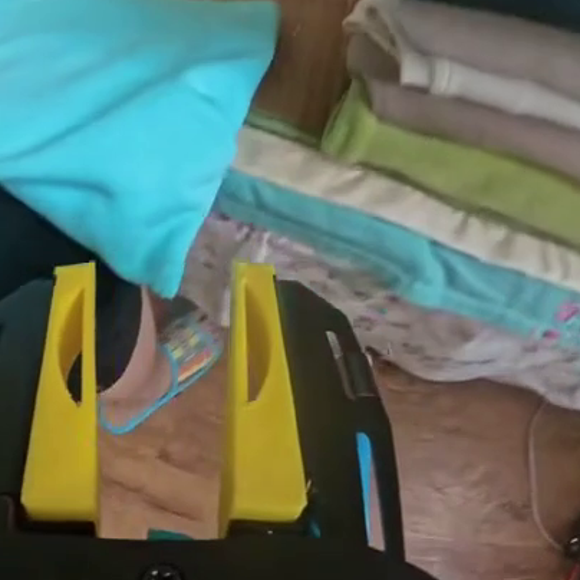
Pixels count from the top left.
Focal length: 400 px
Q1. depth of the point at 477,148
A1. 27.2 cm

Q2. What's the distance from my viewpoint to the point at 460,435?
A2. 88.7 cm

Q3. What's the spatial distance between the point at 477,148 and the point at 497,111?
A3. 3.1 cm

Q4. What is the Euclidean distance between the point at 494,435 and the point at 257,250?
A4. 83.5 cm

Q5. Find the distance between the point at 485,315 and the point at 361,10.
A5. 29.6 cm

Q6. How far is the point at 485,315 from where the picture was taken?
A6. 37.6 cm

